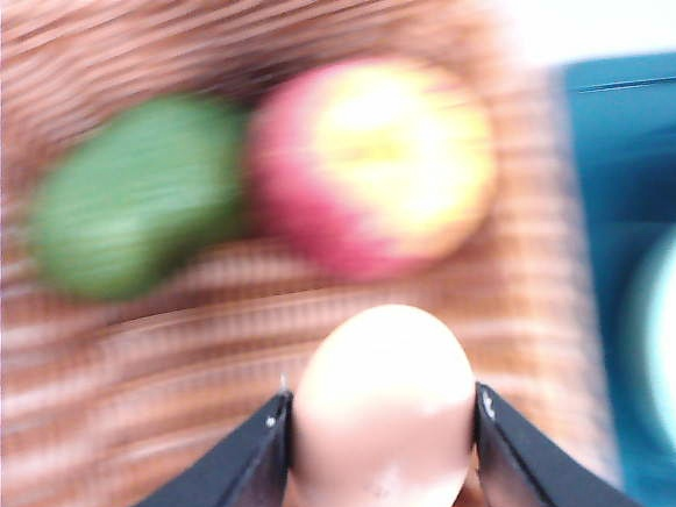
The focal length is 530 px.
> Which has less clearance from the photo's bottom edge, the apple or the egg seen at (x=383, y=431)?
The egg
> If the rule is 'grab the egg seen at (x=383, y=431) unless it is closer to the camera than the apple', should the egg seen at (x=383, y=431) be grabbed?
No
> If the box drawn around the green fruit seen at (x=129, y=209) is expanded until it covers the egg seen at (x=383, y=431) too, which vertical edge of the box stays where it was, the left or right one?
Left
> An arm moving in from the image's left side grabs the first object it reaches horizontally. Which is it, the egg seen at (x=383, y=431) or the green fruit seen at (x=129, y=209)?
The green fruit
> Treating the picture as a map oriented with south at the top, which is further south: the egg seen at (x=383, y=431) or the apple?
The apple
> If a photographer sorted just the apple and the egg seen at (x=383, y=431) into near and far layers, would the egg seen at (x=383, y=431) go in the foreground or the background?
The foreground
